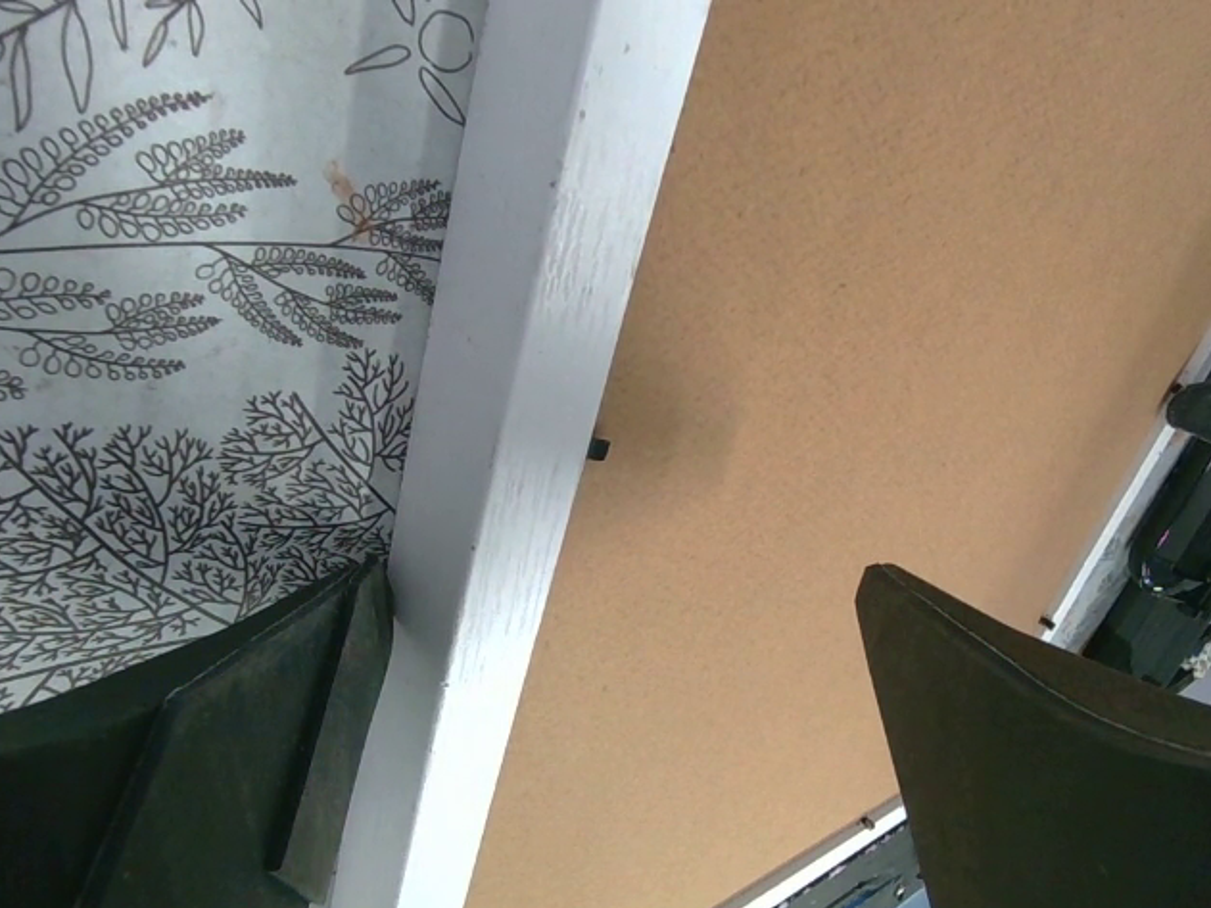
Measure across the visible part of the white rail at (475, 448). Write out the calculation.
Real span ~ 2.8 cm
Opposite edges: (414, 432), (580, 477)
Span in pixels = sqrt((580 - 414)**2 + (477 - 432)**2) = 172 px
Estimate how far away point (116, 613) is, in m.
0.12
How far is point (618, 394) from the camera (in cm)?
14.4
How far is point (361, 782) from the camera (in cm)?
16.0
